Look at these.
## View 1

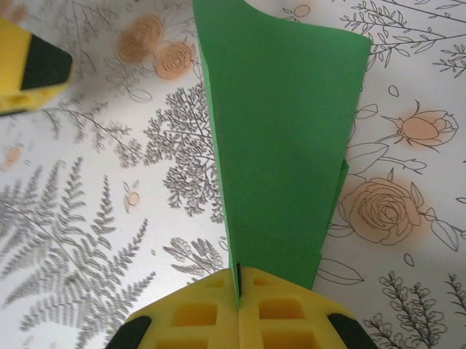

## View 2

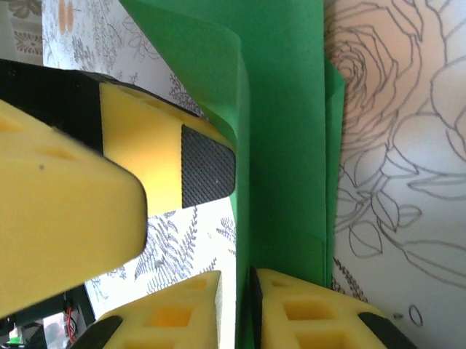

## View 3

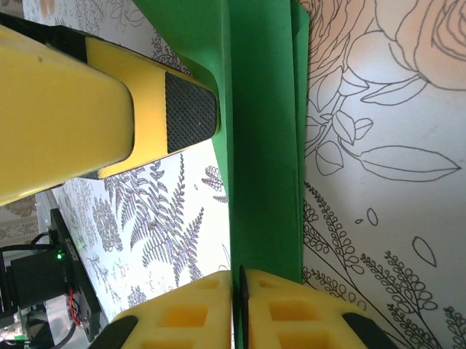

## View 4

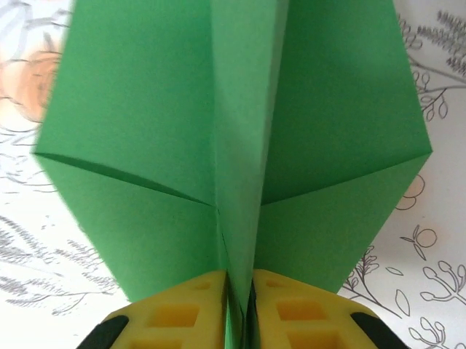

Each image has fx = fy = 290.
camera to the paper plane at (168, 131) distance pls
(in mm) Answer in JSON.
{"answer_mm": 91}
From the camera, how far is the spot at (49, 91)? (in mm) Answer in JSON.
{"answer_mm": 94}
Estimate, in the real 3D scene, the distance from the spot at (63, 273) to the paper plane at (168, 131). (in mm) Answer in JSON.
{"answer_mm": 70}
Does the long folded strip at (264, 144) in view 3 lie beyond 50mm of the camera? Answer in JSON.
{"answer": true}
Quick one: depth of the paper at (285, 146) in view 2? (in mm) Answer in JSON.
{"answer_mm": 87}
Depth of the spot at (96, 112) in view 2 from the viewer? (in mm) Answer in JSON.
{"answer_mm": 109}
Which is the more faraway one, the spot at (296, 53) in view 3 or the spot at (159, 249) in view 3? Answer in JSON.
{"answer": "spot at (159, 249) in view 3"}
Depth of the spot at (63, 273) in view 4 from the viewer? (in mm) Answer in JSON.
{"answer_mm": 107}
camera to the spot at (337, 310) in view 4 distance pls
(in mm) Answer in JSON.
{"answer_mm": 64}
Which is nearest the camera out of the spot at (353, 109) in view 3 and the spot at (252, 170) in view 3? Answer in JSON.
{"answer": "spot at (353, 109) in view 3"}
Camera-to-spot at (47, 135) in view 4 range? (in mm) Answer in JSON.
{"answer_mm": 94}
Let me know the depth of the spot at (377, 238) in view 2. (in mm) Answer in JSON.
{"answer_mm": 69}
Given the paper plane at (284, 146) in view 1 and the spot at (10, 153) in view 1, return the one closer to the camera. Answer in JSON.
{"answer": "paper plane at (284, 146) in view 1"}
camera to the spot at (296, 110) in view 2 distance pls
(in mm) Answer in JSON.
{"answer_mm": 83}
